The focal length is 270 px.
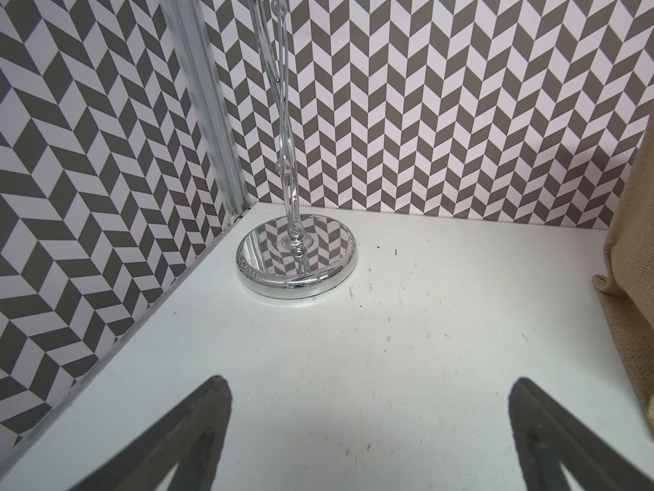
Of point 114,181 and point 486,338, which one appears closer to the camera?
point 486,338

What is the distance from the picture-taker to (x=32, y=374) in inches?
11.12

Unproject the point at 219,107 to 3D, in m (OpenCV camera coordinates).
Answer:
(-0.171, -0.207, 0.461)

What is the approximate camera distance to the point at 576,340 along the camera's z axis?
25.8 centimetres

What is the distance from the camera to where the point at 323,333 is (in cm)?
29.0

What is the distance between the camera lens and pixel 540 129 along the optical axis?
1.263 ft

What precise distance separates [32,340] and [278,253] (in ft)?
0.823

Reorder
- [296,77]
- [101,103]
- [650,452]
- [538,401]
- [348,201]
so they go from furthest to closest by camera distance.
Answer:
[348,201]
[296,77]
[101,103]
[650,452]
[538,401]

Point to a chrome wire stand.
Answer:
(297,262)

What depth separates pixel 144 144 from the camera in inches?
14.71

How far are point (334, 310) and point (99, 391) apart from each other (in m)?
0.225

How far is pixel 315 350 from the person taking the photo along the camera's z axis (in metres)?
0.274

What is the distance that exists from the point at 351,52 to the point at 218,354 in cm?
39.5

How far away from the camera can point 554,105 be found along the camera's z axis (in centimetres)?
36.6

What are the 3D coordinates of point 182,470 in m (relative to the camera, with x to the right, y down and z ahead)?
(-0.042, 0.062, 0.082)

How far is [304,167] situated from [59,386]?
0.409 m

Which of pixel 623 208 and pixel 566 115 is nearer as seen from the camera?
pixel 623 208

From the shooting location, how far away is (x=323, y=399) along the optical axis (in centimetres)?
23.1
